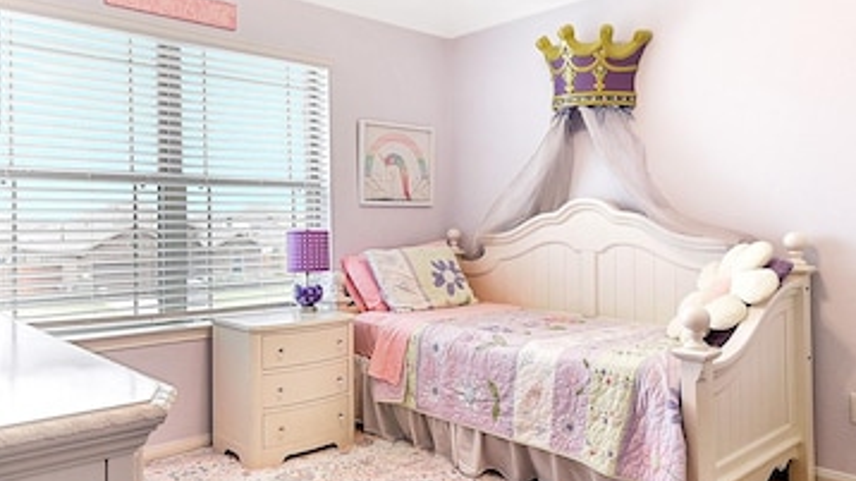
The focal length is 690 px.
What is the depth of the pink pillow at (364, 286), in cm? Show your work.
Edges: (349, 255), (373, 311)
Actual span ≈ 32.6 cm
Apparent span = √((373 - 349)² + (311 - 255)²) = 61 px
Distance = focal length × actual span / apparent span = 690 × 32.6 / 61 = 368.8 cm
